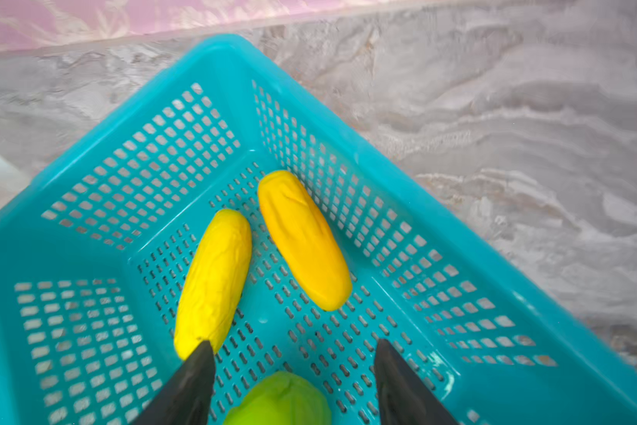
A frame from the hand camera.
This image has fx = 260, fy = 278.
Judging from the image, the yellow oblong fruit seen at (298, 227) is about 12 centimeters long.
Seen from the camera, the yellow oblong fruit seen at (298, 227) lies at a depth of 22 centimeters.
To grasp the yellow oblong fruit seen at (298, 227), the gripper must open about 5 centimeters.
